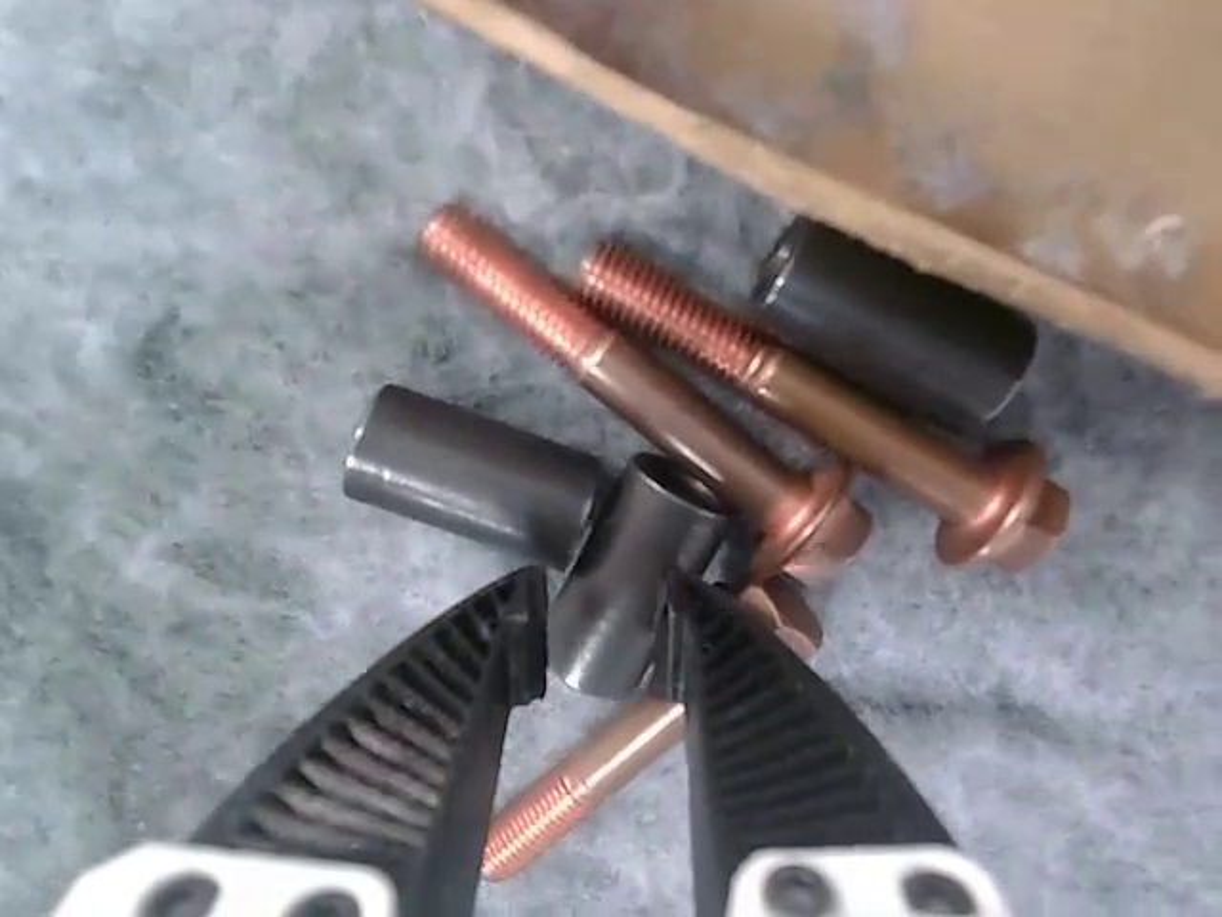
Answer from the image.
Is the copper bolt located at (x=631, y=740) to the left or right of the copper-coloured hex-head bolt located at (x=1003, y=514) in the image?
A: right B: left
B
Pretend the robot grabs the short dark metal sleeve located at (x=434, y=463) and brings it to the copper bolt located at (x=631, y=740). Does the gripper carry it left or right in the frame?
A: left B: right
B
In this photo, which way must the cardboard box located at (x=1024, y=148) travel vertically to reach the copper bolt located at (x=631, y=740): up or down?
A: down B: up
A
